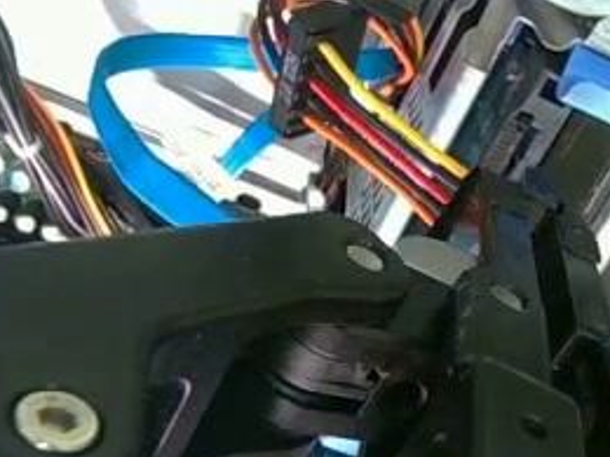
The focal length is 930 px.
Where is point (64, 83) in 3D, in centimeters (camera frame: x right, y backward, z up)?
(-8.1, -34.0, 4.9)

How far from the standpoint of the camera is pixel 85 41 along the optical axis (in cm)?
33.4

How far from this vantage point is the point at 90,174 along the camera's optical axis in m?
0.283

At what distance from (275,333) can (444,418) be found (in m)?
0.022

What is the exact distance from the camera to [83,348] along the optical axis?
0.274 feet

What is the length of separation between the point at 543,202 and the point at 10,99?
0.161 meters

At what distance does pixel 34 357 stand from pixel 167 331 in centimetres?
1.3

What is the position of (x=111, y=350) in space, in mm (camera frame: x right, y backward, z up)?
(-17, -84, -11)

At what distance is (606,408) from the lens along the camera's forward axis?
4.43 inches

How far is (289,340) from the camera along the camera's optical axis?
11.0 cm

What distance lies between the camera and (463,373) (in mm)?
99

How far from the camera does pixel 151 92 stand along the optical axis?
339 millimetres

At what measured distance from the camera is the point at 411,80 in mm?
228

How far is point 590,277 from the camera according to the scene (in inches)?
5.57

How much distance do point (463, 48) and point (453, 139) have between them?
20 mm

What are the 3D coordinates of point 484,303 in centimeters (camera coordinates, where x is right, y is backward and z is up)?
(2.3, -11.9, -1.0)

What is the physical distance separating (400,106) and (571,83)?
74mm
